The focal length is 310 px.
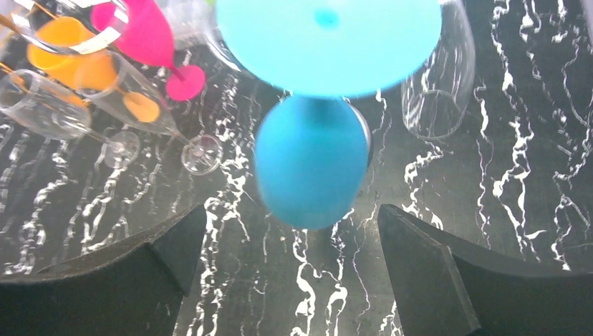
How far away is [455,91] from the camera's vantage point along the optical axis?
1.469 ft

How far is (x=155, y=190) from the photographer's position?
489mm

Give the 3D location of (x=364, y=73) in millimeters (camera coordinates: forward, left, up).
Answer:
(103, -23, 31)

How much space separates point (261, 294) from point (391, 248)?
12.48 inches

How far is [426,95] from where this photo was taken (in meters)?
0.455

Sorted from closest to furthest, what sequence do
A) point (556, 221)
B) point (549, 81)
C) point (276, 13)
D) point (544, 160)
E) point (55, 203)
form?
point (276, 13) < point (556, 221) < point (544, 160) < point (549, 81) < point (55, 203)

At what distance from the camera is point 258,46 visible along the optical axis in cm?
10.0

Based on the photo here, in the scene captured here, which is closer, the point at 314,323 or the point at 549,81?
the point at 314,323

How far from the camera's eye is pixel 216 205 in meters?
0.460

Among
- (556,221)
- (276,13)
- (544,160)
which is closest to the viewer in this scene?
(276,13)

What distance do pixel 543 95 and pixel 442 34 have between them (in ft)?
0.550

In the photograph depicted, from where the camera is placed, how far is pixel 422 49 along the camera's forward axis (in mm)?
108

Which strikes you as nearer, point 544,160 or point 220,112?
point 544,160

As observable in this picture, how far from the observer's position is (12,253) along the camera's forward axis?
1.646ft

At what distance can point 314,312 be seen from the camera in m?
0.384

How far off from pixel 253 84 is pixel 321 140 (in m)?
0.388

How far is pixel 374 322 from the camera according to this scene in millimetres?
367

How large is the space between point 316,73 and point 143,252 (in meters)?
0.076

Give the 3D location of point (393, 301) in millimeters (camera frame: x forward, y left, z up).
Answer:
(371, -117, -160)

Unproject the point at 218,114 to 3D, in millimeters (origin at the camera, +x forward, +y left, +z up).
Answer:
(515, 130, 88)

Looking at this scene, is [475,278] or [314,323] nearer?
[475,278]

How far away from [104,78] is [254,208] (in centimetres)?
24.1

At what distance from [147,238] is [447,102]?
0.450 metres
